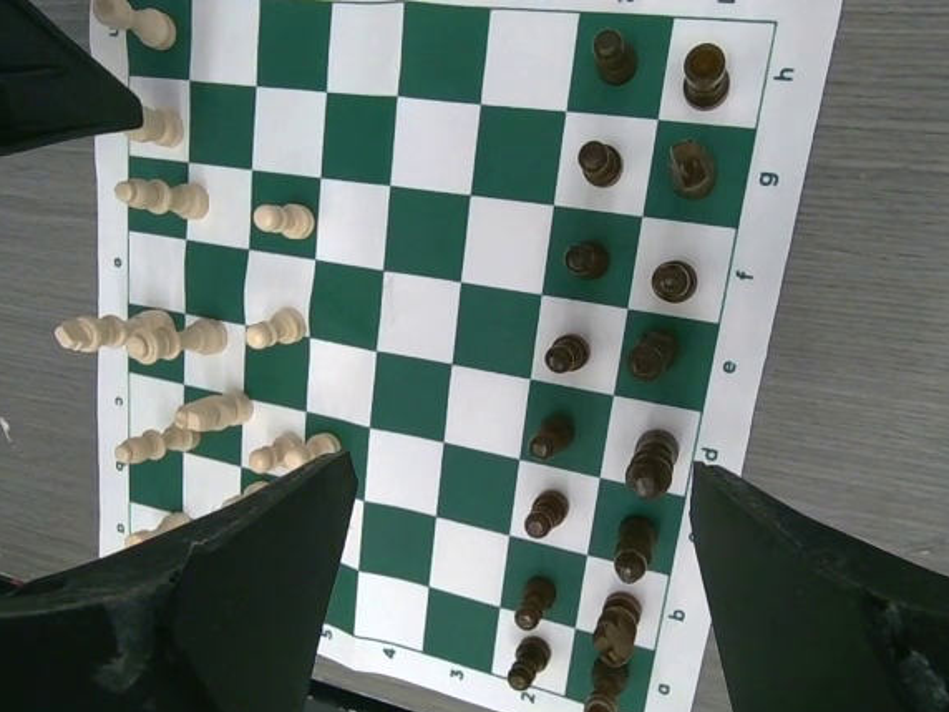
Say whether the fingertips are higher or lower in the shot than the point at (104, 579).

higher

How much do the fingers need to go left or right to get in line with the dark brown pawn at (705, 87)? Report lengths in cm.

right 6.3cm

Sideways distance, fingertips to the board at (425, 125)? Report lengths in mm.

left 43mm

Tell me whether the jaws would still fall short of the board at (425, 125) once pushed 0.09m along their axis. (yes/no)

yes

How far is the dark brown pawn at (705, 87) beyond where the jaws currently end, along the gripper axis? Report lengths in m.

0.143m

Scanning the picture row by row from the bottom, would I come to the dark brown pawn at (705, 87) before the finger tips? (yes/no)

no

